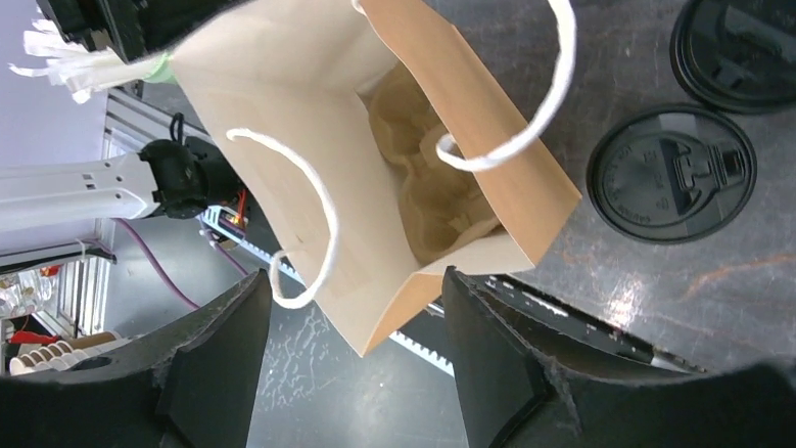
the paper bag at [280, 65] forward separation from the fingertips along the tool axis	21.6 cm
the black lid at [670, 178] approach-axis distance ahead of gripper	11.7 cm
